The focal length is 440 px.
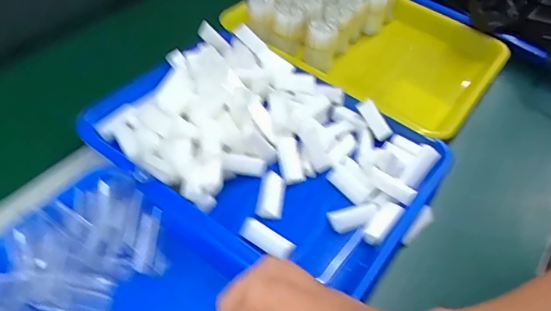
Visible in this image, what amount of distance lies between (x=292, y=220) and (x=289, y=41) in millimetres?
250

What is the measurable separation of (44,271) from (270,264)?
21.0cm

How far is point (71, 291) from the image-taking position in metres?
0.353

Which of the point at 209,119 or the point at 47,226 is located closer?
the point at 47,226

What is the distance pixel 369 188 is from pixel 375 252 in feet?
0.218

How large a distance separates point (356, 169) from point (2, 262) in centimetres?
32.3

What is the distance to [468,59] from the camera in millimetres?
641

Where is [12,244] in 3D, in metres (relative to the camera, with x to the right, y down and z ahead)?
(-0.209, 0.071, 0.352)

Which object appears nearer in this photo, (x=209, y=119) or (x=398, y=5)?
(x=209, y=119)

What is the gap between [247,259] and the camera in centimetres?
37.1

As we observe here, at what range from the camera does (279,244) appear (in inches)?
15.55

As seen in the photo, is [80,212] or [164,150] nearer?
[80,212]

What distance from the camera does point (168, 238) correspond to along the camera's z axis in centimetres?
38.8

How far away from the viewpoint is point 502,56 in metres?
0.603

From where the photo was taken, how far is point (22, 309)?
1.107 feet

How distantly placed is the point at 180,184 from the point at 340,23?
0.949 ft

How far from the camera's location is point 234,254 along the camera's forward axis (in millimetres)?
377

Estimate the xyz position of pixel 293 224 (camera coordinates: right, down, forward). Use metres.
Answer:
(0.017, 0.065, 0.417)

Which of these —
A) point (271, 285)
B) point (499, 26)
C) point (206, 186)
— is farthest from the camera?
point (499, 26)

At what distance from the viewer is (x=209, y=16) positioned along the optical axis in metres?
1.403

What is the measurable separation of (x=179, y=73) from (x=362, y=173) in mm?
229

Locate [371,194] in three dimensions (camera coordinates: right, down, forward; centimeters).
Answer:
(9.6, 4.0, 44.1)

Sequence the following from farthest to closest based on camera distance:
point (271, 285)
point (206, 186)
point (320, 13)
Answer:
point (320, 13) > point (206, 186) > point (271, 285)
